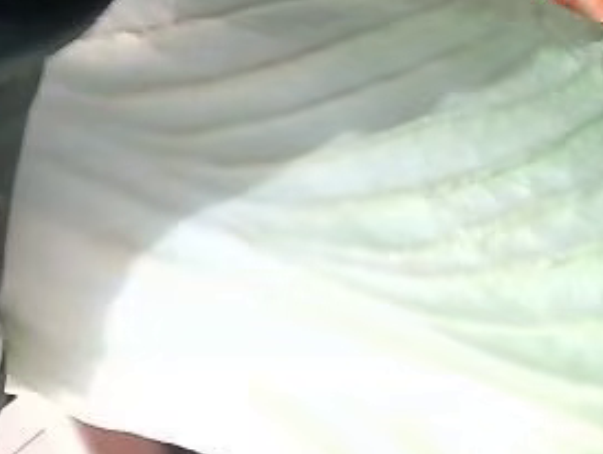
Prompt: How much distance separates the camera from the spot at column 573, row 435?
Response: 10.3 centimeters

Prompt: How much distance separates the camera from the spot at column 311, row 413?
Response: 10.7 centimeters

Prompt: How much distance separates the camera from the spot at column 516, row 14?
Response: 10.8 centimeters

